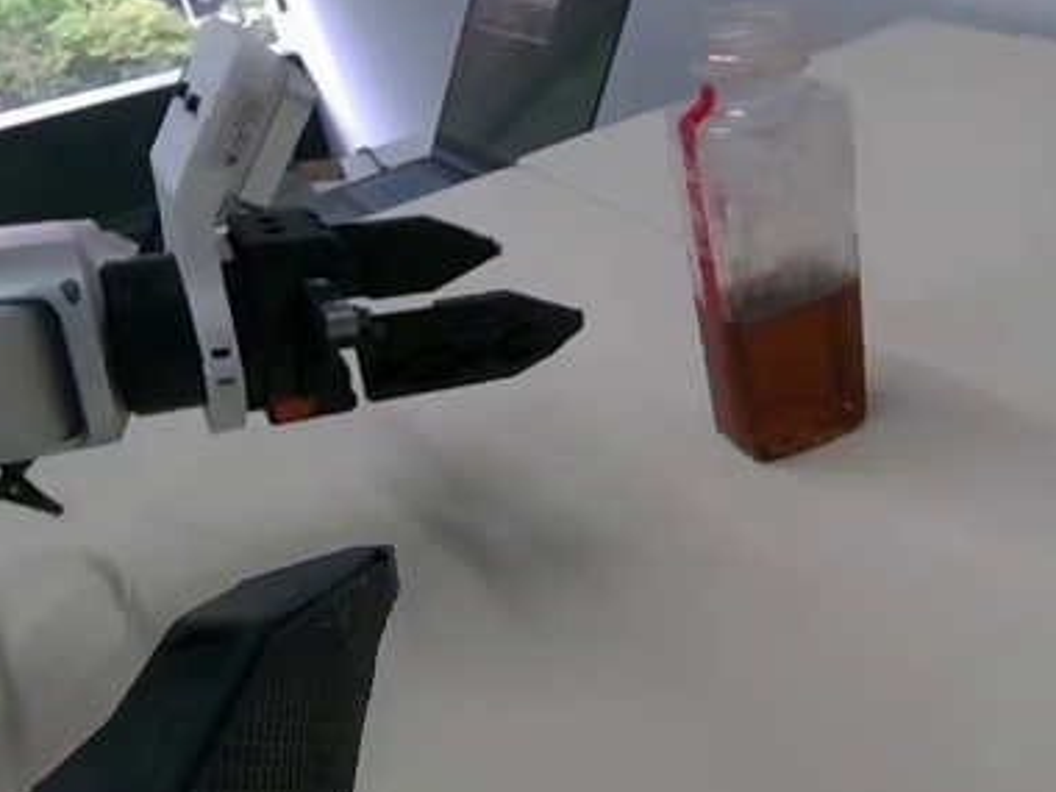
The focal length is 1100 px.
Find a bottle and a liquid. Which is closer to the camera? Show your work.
Bottle: pixel (765, 143), depth ≈ 34.7 cm
Liquid: pixel (785, 368), depth ≈ 39.2 cm
Comparison: 34.7 < 39.2
Answer: bottle
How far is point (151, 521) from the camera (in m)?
0.463
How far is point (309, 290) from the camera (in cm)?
32.7
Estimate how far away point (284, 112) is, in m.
0.316
